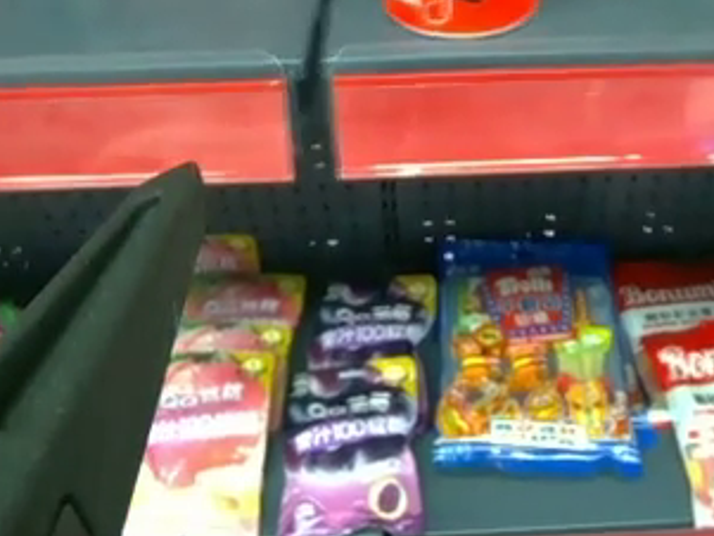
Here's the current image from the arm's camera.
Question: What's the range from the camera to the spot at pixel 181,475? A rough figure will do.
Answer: 0.62 meters

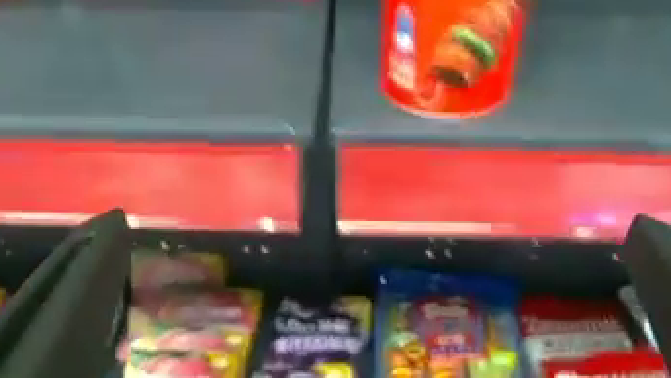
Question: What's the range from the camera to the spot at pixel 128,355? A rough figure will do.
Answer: 0.64 meters

